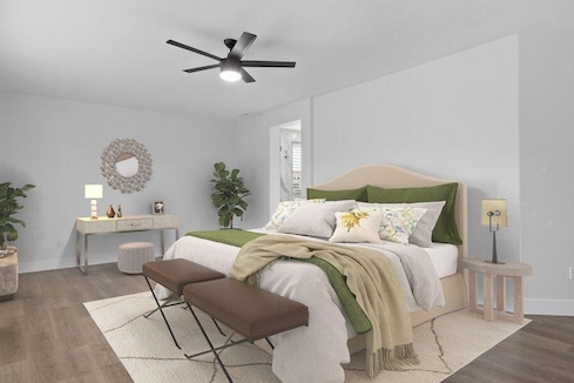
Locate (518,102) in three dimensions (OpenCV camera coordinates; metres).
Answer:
(2.08, -0.79, 3.43)

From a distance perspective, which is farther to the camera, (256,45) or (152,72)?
(152,72)

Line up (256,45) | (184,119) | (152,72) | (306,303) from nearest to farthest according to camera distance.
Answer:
1. (306,303)
2. (256,45)
3. (152,72)
4. (184,119)

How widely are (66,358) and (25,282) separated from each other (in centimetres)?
278

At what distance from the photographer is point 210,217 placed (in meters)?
7.05

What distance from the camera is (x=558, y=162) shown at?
11.0 ft

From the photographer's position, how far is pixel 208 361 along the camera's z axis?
2.45m

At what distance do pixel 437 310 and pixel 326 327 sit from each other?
1.60 metres

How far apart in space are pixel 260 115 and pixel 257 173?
102 cm

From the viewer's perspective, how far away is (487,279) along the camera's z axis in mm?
3152

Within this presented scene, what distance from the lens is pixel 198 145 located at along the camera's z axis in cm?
691

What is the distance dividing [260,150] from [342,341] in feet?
16.4

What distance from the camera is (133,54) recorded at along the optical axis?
3818 mm

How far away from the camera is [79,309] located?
3529 mm

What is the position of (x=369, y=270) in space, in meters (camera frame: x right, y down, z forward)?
(0.52, 0.50, 2.36)

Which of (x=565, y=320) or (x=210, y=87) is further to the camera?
(x=210, y=87)

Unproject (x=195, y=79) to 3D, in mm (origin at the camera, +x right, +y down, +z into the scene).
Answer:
(-1115, -1357, 4642)

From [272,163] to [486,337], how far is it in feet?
14.5

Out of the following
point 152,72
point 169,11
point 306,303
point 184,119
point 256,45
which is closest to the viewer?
point 306,303

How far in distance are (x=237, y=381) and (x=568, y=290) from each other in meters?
3.03

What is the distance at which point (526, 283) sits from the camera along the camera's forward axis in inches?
135

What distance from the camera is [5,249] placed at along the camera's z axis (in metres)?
4.31
